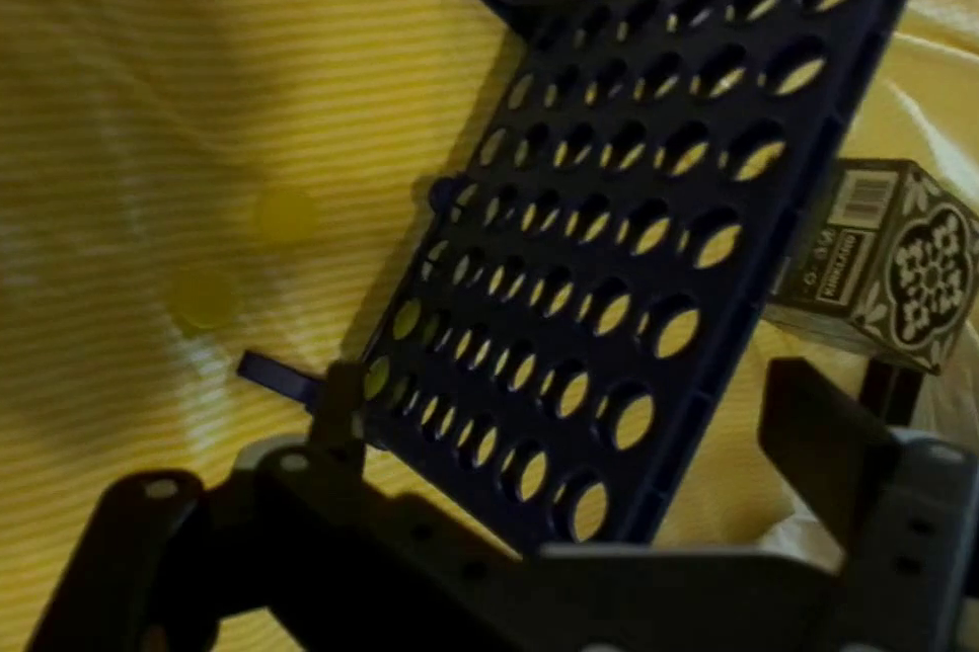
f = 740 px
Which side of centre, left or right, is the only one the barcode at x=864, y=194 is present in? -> right
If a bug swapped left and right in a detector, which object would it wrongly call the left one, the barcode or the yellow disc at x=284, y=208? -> the barcode
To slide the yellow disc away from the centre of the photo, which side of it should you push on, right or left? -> right
